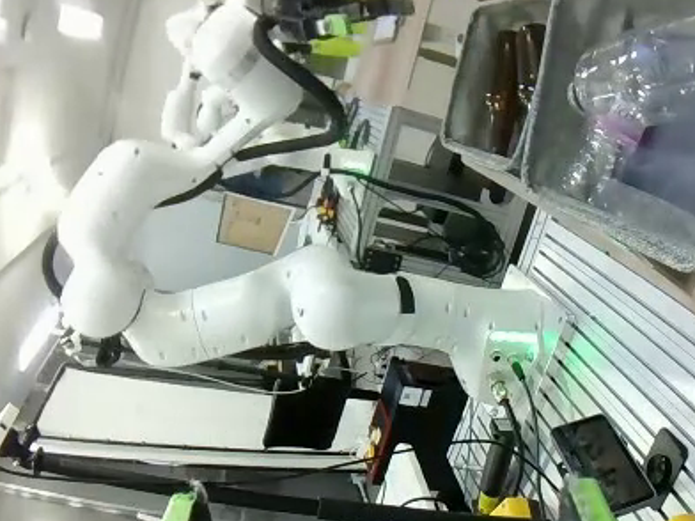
> Guess how far the spot at (495,406) is from the lens.
990 mm
> Guess how far the spot at (584,311) is from the lens.
867 mm
> Guess how far the spot at (639,500) is from the lens.
566 mm
> Guess how far the spot at (350,176) is from the lens.
2452 mm
> Guess how far the spot at (467,328) is from the lens.
950 mm
> Guess how far the spot at (23,151) is from the lens.
3448 mm
> Estimate the distance between the camera and the spot at (54,373).
3988 mm
> Between the spot at (23,151) and the spot at (495,406), how far is it?
3383 mm
